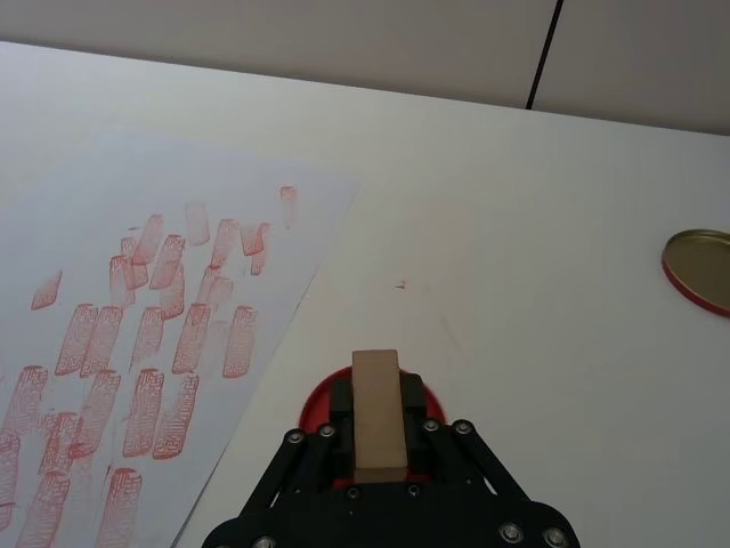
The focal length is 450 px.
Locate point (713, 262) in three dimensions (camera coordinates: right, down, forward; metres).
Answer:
(0.212, -0.007, 0.268)

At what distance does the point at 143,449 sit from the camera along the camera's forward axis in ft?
0.654

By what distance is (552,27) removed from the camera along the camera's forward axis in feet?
1.068

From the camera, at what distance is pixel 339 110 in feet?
1.198

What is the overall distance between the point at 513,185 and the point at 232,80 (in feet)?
0.850

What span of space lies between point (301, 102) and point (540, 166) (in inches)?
7.72

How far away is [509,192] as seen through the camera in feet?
1.005

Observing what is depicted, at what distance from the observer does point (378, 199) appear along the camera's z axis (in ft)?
0.994

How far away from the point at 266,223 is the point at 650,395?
235 millimetres

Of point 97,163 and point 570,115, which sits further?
point 570,115

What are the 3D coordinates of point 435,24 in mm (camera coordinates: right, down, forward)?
(57, -192, 343)

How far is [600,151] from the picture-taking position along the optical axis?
1.087 ft

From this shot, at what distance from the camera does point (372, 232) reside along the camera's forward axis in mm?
285

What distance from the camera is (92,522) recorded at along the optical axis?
18.1cm

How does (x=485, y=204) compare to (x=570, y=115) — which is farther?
(x=570, y=115)

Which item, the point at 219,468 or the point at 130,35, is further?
the point at 130,35

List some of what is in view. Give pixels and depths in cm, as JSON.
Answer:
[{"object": "stamp", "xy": [375, 394], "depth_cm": 15.7}]

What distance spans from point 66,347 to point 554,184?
0.315 meters
